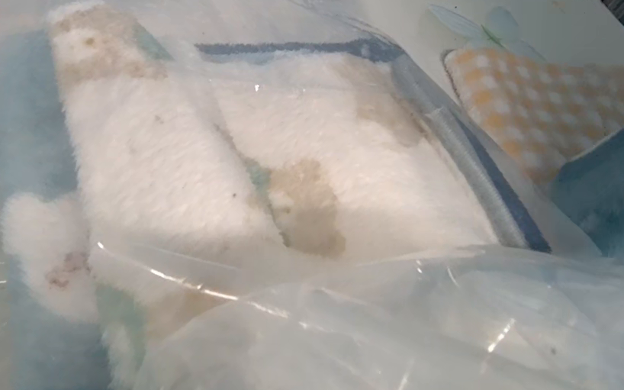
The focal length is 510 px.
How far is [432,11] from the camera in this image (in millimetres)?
506

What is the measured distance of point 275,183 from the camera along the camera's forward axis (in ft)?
0.697

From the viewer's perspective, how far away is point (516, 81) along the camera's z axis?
45.7 cm

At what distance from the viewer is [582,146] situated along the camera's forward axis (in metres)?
0.449

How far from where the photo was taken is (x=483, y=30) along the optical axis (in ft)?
1.717

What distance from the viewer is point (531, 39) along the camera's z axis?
54.6 centimetres

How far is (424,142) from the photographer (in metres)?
0.265

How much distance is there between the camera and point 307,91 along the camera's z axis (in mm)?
251

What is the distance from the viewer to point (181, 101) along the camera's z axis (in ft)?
0.666
